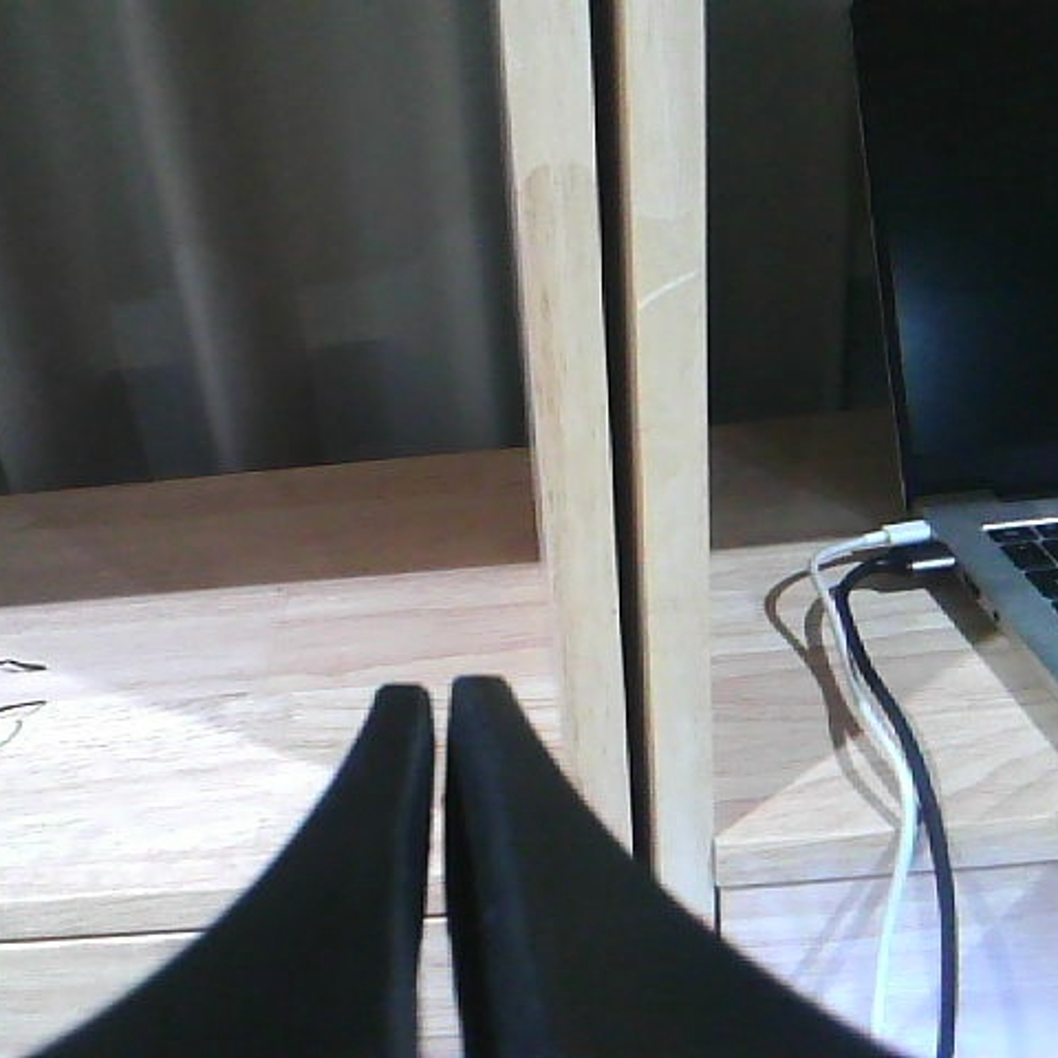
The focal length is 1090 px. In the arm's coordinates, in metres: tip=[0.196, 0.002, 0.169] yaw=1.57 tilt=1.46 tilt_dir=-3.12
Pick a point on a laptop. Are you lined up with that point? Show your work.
Laptop: at (1017, 115)
Where the gripper would land, going straight down: (442, 755)
Offset right in the image ≈ 0.241 m
Offset up in the image ≈ 0.378 m
Image right, in the arm's axes = (cos(yaw), sin(yaw)) = (cos(1.57), sin(1.57)) = (0.001, 1.000)
Image up, in the arm's axes = (-sin(yaw), cos(yaw)) = (-1.000, 0.001)
Move = offset right * image right + offset up * image up = 0.241 * (0.001, 1.000) + 0.378 * (-1.000, 0.001) = (-0.378, 0.241) m
New position = tip + move = (0.196, 0.002) + (-0.378, 0.241) = (-0.182, 0.243) m
Length of the move = sqrt((-0.378)^2 + 0.241^2) = 0.448 m
Lined up (within 0.02 m)? 0.448 >= 0.02, so no
